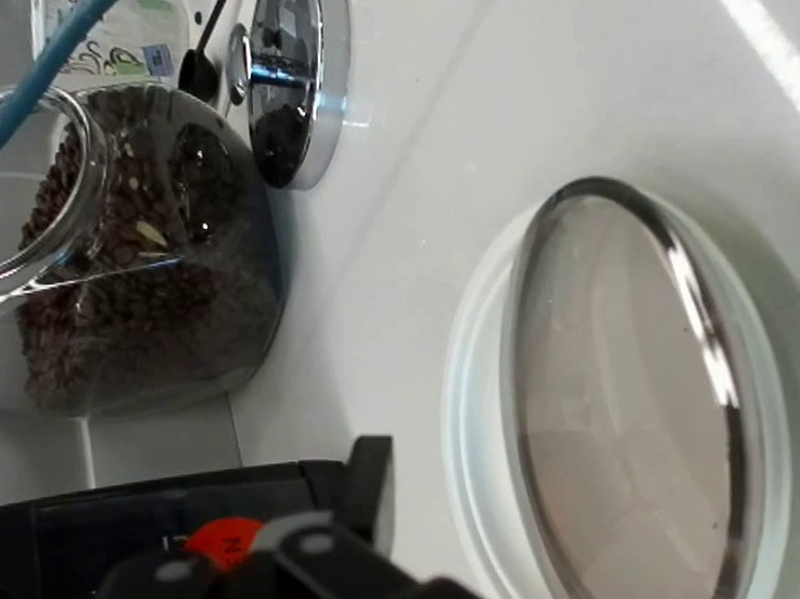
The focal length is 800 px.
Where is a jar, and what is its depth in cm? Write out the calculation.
Pixel: (109, 319)
Edges: (66, 93), (115, 412)
Apparent size = √((115 - 66)² + (412 - 93)²) = 323 px
Real size ≈ 20.0 cm
Depth = focal length × real size / apparent size = 800 × 20.0 / 323 = 49.5 cm
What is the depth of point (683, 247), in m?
0.184
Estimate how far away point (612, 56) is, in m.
0.240
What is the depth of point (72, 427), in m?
0.574
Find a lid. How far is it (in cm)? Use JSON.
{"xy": [630, 419], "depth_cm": 22.4}
